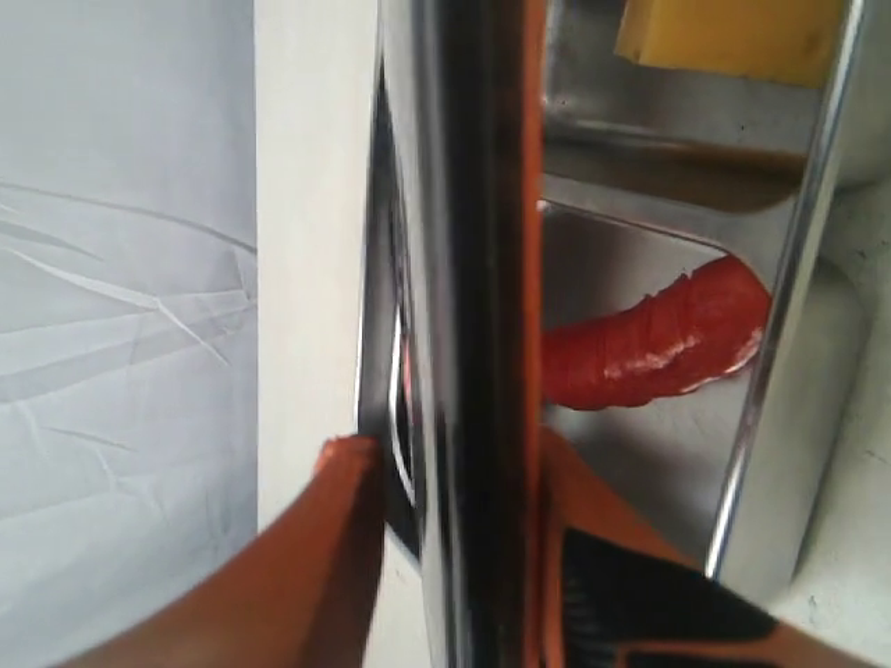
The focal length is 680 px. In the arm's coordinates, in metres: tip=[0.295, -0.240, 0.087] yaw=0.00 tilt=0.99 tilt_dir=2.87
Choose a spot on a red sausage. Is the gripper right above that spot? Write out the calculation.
Red sausage: pixel (694, 333)
Going straight down, the gripper lands at: (791, 396)
Gap right in the image: about -0.013 m
Gap up in the image: about 0.017 m
Image right, in the arm's axes = (cos(yaw), sin(yaw)) = (cos(0.00), sin(0.00)) = (1.000, 0.000)
Image up, in the arm's axes = (-sin(yaw), cos(yaw)) = (0.000, 1.000)
Move = gap right * image right + gap up * image up = -0.013 * (1.000, 0.000) + 0.017 * (0.000, 1.000) = (-0.013, 0.017) m
New position = tip + move = (0.295, -0.240) + (-0.013, 0.017) = (0.282, -0.223) m
Distance to move = sqrt((-0.013)^2 + 0.017^2) = 0.021 m
Lined up (within 0.02 m)? 0.021 >= 0.02, so no
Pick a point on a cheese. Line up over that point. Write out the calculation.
Cheese: pixel (771, 41)
Going straight down, the gripper lands at: (791, 396)
Gap right in the image: about 0.000 m
Gap up in the image: about 0.086 m
Image right, in the arm's axes = (cos(yaw), sin(yaw)) = (cos(0.00), sin(0.00)) = (1.000, 0.000)
Image up, in the arm's axes = (-sin(yaw), cos(yaw)) = (0.000, 1.000)
Move = gap right * image right + gap up * image up = 0.000 * (1.000, 0.000) + 0.086 * (0.000, 1.000) = (0.000, 0.086) m
New position = tip + move = (0.295, -0.240) + (0.000, 0.086) = (0.295, -0.154) m
Distance to move = sqrt(0.000^2 + 0.086^2) = 0.086 m
Lined up already (within 0.02 m)? 0.086 >= 0.02, so no
